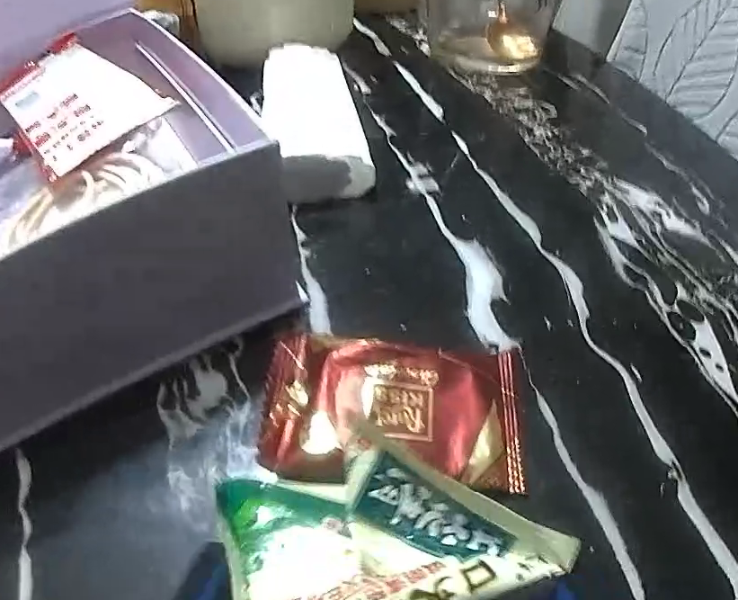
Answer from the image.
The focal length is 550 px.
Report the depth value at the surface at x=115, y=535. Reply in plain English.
The surface at x=115, y=535 sits 12.0 cm from the camera.

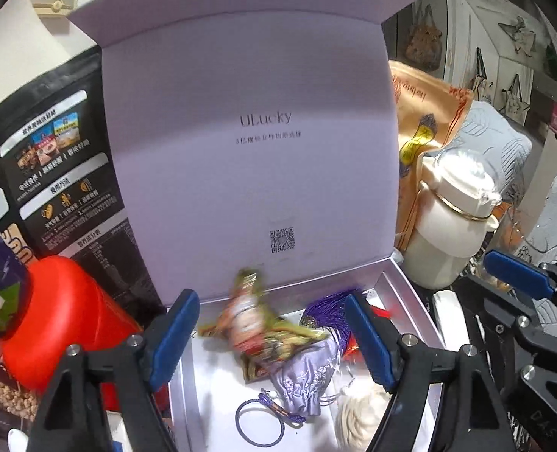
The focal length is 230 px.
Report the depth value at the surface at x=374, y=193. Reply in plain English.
The surface at x=374, y=193 sits 18.1 cm from the camera.

